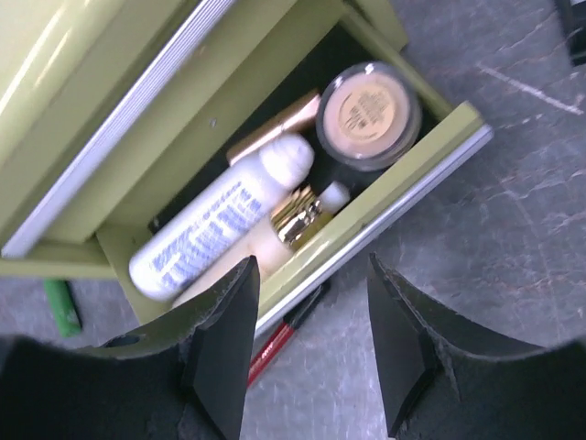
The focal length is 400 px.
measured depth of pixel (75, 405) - 0.043 m
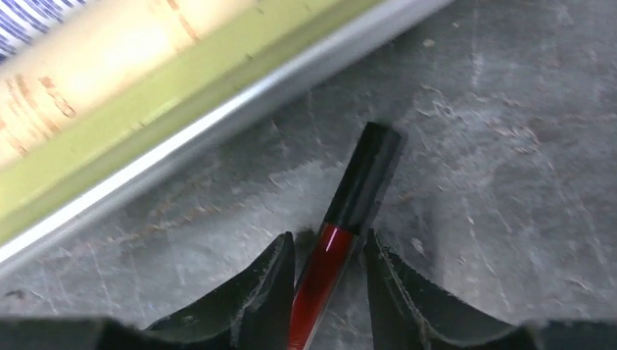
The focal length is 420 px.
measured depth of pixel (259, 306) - 0.083 m
